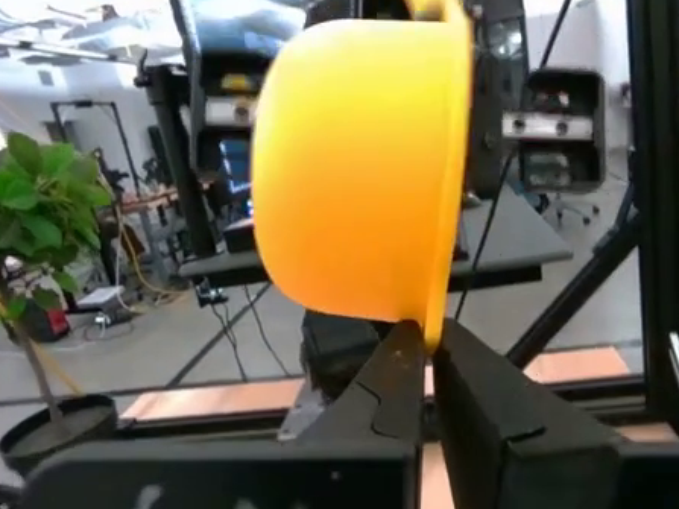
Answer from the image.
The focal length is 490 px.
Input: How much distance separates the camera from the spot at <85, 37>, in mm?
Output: 4694 millimetres
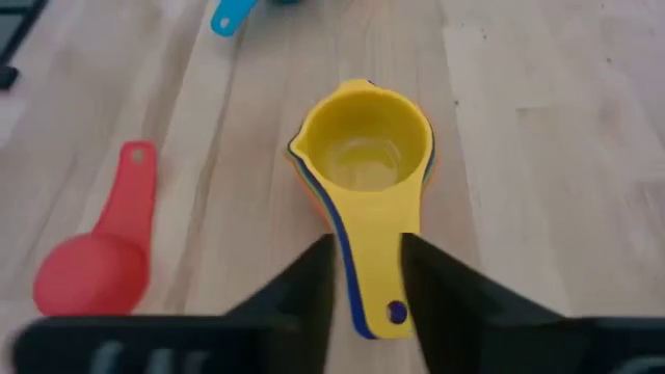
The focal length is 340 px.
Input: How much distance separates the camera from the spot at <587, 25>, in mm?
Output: 295 millimetres
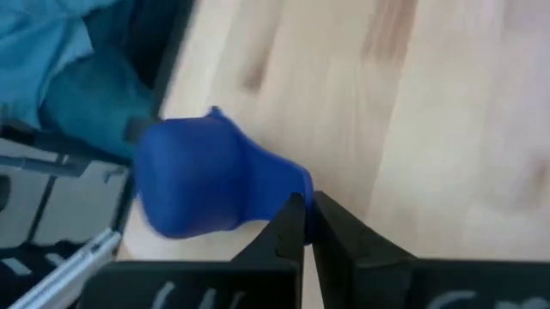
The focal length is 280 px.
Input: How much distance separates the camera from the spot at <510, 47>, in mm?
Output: 146 millimetres
